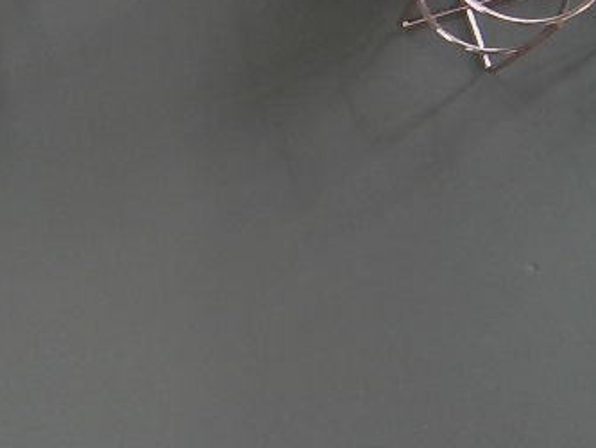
sensor-to-point (43, 155) distance	49.3 cm
point (17, 95) camera distance	49.4 cm
real distance point (391, 414) to point (247, 108)	19.9 cm
point (247, 108) distance from viewpoint	50.3 cm
measured depth of point (392, 29)	51.1 cm
